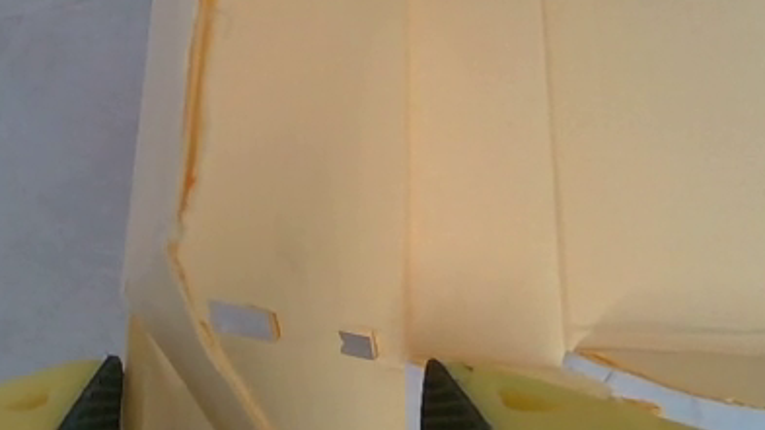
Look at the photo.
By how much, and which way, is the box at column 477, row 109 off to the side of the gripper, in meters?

Measured sideways from the fingers, the position of the box at column 477, row 109 is 0.053 m to the right.

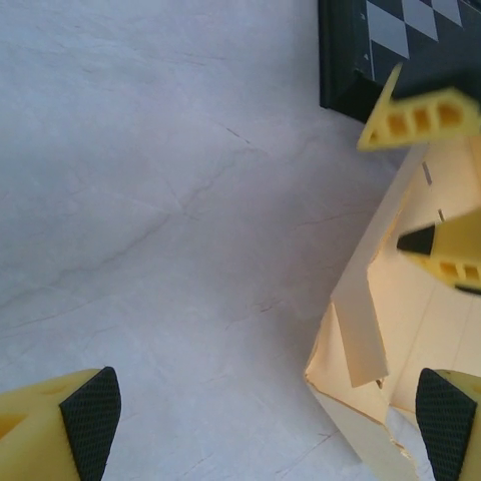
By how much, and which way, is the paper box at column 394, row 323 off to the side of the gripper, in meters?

Measured sideways from the fingers, the position of the paper box at column 394, row 323 is 0.087 m to the right.

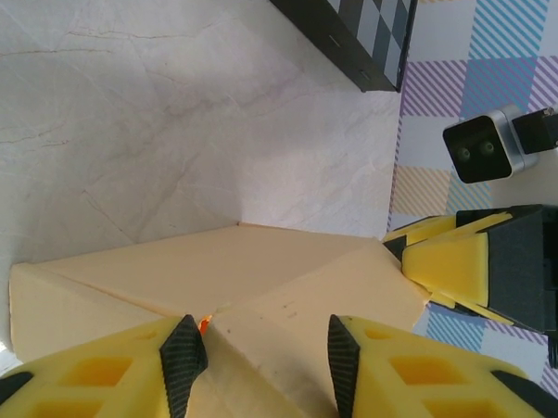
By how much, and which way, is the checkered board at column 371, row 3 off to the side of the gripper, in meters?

Measured sideways from the fingers, the position of the checkered board at column 371, row 3 is 0.095 m to the right.

